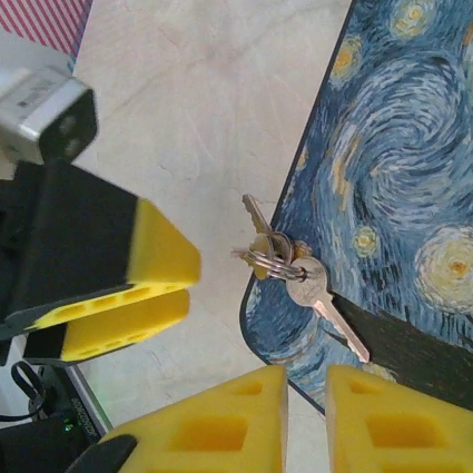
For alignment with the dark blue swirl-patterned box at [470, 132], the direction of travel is right.
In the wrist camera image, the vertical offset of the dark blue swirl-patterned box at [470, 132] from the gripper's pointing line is 43 mm up.
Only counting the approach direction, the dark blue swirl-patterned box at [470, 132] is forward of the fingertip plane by 47 mm.
